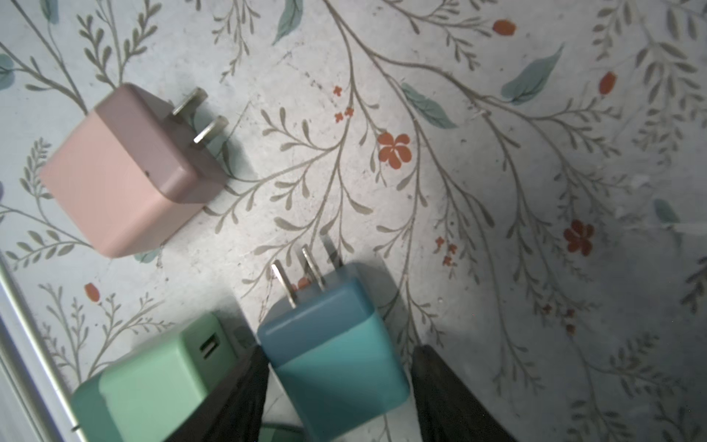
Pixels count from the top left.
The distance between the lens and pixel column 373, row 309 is 86 mm.
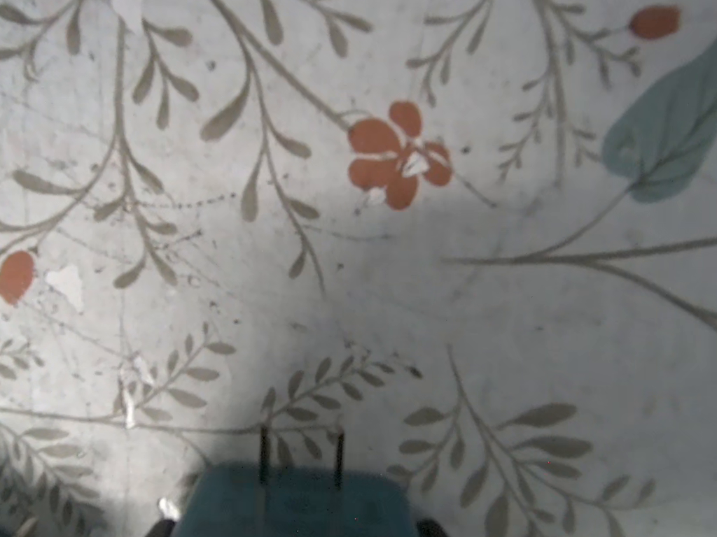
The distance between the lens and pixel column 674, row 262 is 95 mm.
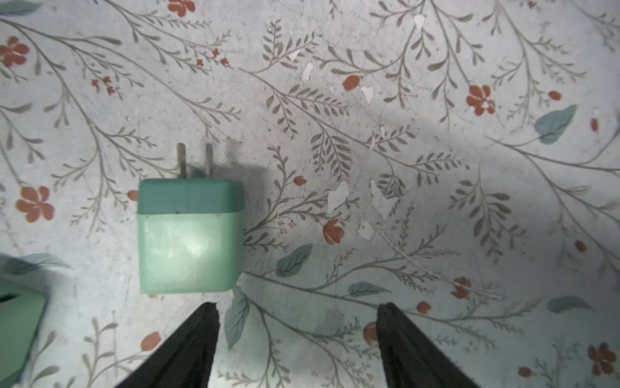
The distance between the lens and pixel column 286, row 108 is 122 mm.
